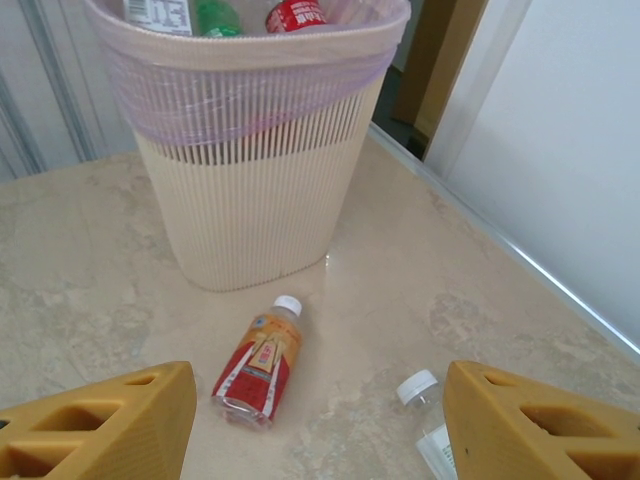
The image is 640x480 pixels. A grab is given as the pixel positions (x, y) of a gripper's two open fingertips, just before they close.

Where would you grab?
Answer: [[232, 341], [305, 369]]

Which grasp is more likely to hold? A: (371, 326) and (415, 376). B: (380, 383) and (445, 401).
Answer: B

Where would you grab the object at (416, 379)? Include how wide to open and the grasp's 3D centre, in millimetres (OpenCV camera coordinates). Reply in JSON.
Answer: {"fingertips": [[400, 376], [427, 418]], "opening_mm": 46, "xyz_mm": [97, 162, 398]}

